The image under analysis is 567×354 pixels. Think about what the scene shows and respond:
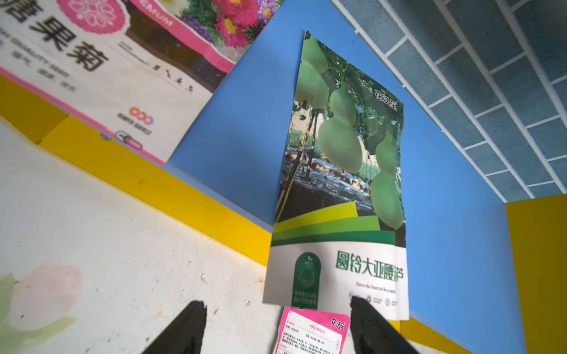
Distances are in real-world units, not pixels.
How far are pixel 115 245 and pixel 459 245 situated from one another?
1.077 ft

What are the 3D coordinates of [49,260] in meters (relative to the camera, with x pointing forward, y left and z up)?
(0.159, 0.184, -0.053)

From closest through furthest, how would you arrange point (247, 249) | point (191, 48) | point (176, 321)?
point (176, 321) < point (191, 48) < point (247, 249)

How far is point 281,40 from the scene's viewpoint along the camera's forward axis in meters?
0.140

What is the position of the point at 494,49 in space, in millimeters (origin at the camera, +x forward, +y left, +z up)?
(273, -298, 181)

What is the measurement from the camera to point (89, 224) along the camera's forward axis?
0.176 metres

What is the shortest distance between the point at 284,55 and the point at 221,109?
6.6 cm

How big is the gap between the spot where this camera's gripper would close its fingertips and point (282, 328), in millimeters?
172

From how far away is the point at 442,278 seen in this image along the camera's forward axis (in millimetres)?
169

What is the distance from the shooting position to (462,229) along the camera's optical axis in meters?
0.207

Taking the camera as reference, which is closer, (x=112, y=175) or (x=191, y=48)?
(x=191, y=48)

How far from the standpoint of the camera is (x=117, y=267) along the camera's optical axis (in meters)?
0.178

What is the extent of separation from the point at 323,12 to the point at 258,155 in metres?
0.152

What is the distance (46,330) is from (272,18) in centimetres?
27.5

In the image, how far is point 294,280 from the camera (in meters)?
0.097

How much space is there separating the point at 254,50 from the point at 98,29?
7.6 centimetres

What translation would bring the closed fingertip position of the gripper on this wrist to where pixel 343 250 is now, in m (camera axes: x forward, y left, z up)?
(0.021, -0.039, 0.017)

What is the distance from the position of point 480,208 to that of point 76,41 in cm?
37.4

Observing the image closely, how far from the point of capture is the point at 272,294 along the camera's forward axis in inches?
3.59

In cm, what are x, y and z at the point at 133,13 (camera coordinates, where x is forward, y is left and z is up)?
(9.5, 6.8, 7.9)

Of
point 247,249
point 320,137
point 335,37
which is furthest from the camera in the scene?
point 247,249

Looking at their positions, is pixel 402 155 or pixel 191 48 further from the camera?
pixel 402 155

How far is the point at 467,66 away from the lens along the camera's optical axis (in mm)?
298

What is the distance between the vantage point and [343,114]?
150 mm

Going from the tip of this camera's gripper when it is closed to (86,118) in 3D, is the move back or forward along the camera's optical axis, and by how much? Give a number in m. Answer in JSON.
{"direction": "back", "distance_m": 0.018}

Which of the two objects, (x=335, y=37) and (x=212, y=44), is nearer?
(x=212, y=44)

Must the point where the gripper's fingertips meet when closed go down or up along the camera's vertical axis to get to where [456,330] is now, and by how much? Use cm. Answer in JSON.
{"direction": "down", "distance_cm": 5.7}
